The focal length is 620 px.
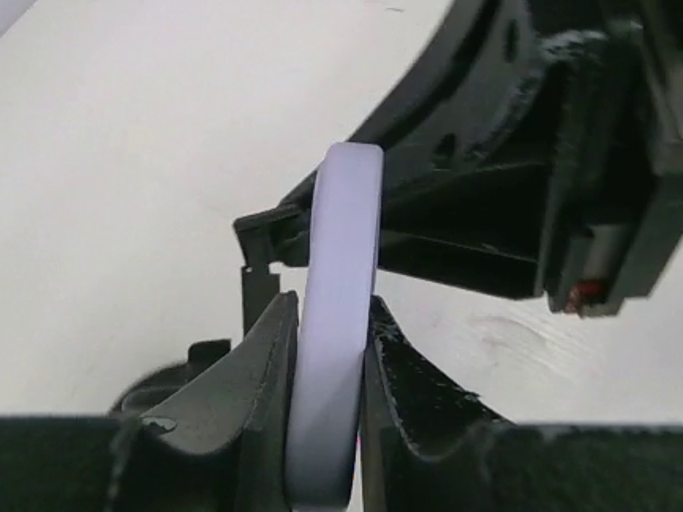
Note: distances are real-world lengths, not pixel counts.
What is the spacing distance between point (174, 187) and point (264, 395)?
1.240 ft

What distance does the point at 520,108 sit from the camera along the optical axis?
0.12m

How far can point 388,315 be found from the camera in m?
0.13

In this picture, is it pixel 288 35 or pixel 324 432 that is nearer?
pixel 324 432

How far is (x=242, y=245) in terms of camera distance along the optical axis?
198mm

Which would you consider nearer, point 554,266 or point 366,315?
point 366,315

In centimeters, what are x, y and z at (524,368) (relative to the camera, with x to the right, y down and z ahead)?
(10.8, 6.7, 37.2)

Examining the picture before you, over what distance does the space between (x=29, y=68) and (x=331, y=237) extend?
481mm

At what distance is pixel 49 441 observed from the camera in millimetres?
34

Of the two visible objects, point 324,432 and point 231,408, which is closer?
point 231,408

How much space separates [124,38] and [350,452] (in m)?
0.48

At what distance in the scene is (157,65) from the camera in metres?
0.49

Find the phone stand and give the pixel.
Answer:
(253, 263)

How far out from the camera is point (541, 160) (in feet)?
0.42

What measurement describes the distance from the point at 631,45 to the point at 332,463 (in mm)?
83

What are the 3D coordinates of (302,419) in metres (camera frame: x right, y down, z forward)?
(-0.007, 0.028, 0.107)

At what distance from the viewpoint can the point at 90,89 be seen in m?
0.48

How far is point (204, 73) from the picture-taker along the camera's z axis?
47.9cm
